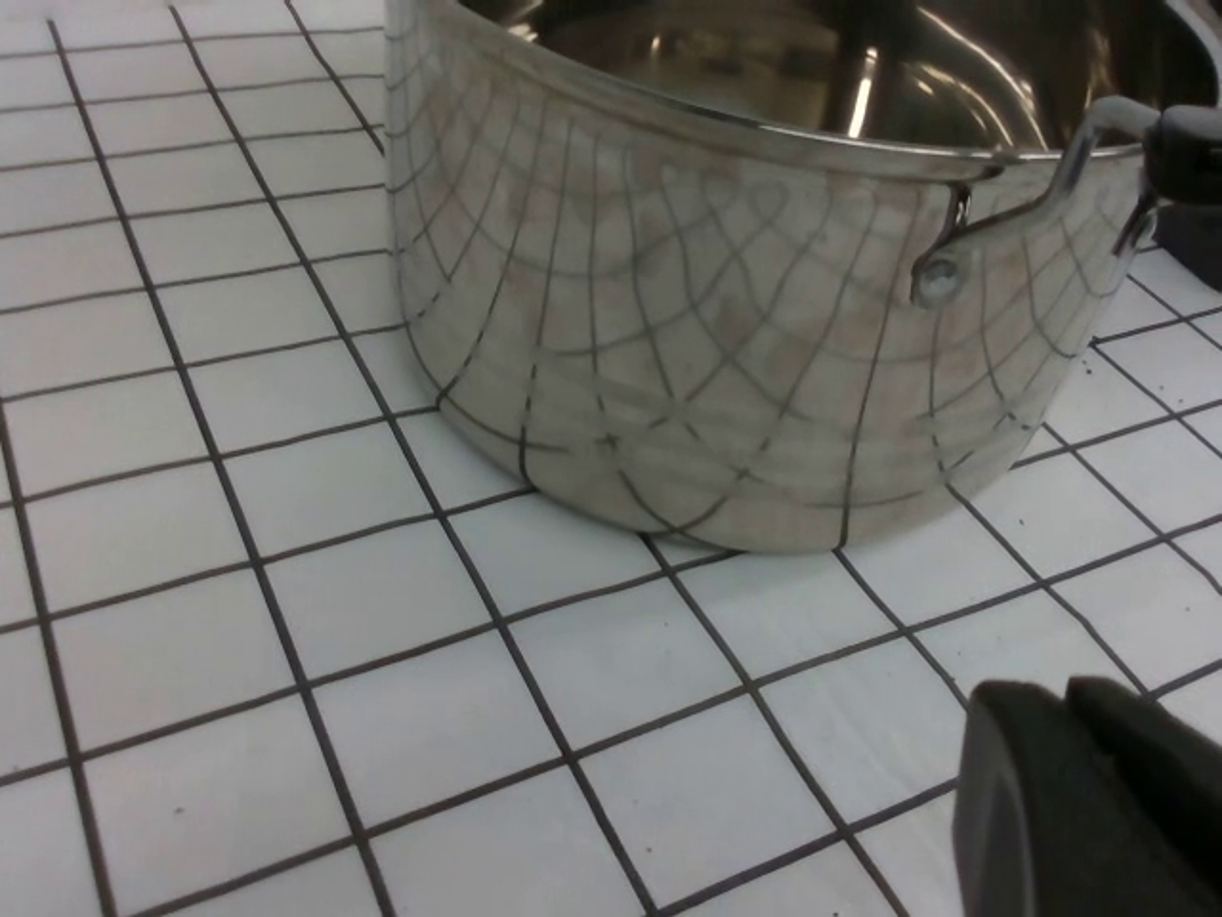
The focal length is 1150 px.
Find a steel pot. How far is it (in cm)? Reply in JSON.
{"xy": [757, 272], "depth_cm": 23.8}
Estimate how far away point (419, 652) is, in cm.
27.0
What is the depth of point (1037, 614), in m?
0.308
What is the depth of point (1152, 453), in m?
0.364
